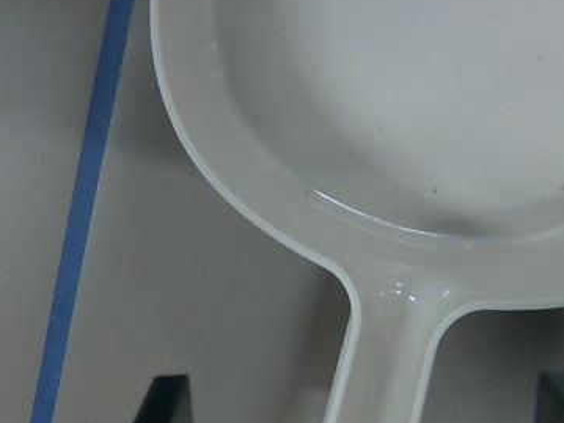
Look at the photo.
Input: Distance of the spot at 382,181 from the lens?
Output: 279 millimetres, roughly.
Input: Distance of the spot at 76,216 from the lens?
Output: 313 millimetres, roughly.
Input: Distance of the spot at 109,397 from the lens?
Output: 315 millimetres, roughly.
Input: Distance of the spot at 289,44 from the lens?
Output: 278 millimetres, roughly.
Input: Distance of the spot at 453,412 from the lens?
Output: 300 millimetres, roughly.
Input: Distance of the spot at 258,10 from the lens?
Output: 277 millimetres, roughly.
